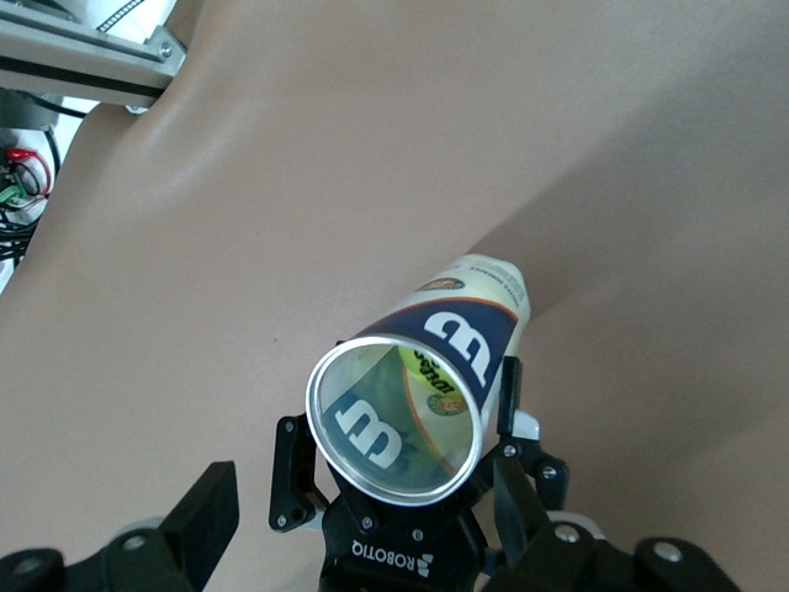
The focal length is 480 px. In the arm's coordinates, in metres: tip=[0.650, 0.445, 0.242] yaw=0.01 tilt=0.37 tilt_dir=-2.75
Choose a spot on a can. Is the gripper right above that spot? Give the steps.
Can: pixel (403, 395)
Spot straight below the gripper: (429, 379)
Error right in the picture ≈ -0.012 m
Error up in the picture ≈ -0.008 m
Picture right, in the arm's axes = (cos(yaw), sin(yaw)) = (cos(0.01), sin(0.01)) = (1.000, 0.010)
Picture up, in the arm's axes = (-sin(yaw), cos(yaw)) = (-0.010, 1.000)
Move = error right * picture right + error up * picture up = -0.012 * (1.000, 0.010) + (-0.008) * (-0.010, 1.000) = (-0.012, -0.008) m
New position = tip + move = (0.650, 0.445) + (-0.012, -0.008) = (0.638, 0.437) m
Length of the move = sqrt((-0.012)^2 + (-0.008)^2) = 0.014 m
Lined up (within 0.02 m)? 0.014 < 0.02, so yes
